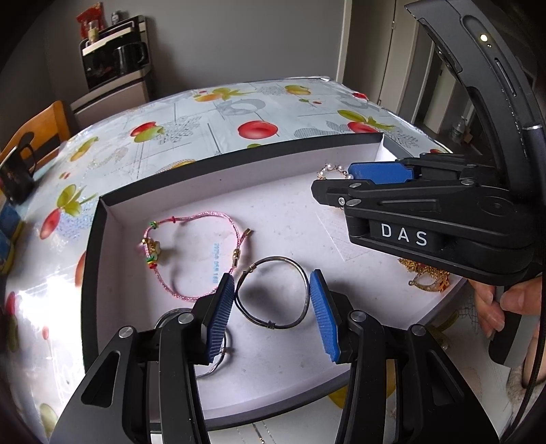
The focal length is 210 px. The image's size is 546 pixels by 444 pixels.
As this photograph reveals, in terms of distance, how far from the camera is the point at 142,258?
14.2 centimetres

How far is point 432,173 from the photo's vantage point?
111 millimetres

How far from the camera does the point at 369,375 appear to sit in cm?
4.7

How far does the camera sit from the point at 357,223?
88mm

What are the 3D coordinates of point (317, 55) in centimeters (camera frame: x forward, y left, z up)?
(109.7, -30.9, 119.8)

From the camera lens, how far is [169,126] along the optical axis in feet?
0.95

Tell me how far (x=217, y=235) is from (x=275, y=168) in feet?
0.26

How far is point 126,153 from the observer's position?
246 millimetres

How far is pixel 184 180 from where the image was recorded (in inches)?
6.27

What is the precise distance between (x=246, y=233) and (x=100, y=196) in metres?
0.13

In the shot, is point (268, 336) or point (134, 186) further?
point (134, 186)

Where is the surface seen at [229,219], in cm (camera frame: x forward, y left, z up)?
(15.8, 3.4, 0.5)

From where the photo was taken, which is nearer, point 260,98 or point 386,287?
point 386,287

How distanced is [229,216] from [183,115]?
0.879ft

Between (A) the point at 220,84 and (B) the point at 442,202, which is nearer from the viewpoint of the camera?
(B) the point at 442,202

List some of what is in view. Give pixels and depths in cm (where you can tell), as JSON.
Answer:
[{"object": "tray", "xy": [239, 164], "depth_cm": 17.0}, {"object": "dark wire bangle", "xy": [272, 293]}, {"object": "pink cord bracelet", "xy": [191, 253]}]

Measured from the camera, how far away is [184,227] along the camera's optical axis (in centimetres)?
16.1

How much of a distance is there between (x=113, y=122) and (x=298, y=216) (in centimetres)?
49.4
